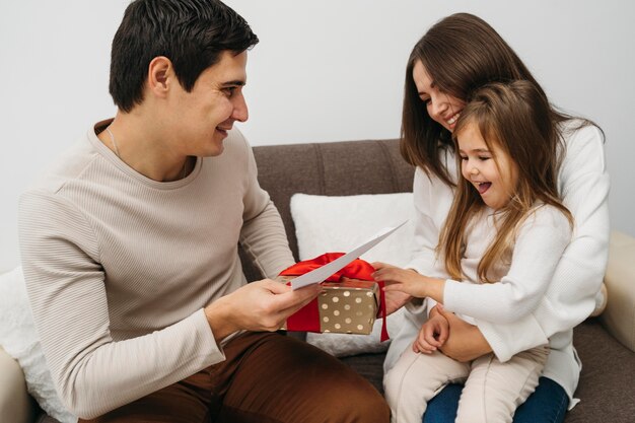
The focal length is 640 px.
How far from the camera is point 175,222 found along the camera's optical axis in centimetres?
145

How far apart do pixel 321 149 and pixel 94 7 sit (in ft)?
2.92

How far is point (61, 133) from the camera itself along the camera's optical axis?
2.21m

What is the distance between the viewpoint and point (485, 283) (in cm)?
150

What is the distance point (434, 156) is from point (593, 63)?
110 centimetres

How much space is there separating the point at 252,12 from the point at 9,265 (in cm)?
125

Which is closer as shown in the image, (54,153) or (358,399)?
(358,399)

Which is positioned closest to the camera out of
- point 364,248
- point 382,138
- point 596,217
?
point 364,248

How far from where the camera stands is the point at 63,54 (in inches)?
84.6

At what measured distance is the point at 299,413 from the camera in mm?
1367

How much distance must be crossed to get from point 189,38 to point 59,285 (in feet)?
1.80

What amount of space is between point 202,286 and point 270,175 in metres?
0.61

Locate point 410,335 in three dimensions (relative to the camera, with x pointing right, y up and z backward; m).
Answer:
(0.25, -0.33, -1.69)

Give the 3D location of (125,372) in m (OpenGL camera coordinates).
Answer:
(-0.37, -0.31, -1.23)

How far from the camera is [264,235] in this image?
1.77 m

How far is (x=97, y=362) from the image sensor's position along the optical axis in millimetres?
1224

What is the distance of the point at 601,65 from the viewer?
8.11ft

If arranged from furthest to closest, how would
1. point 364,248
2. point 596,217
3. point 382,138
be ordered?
point 382,138 → point 596,217 → point 364,248

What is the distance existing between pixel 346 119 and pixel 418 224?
0.69m

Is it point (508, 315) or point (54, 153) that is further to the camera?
point (54, 153)

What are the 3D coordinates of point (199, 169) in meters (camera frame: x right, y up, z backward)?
(-0.28, 0.10, -1.54)

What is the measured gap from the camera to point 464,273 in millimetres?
1622
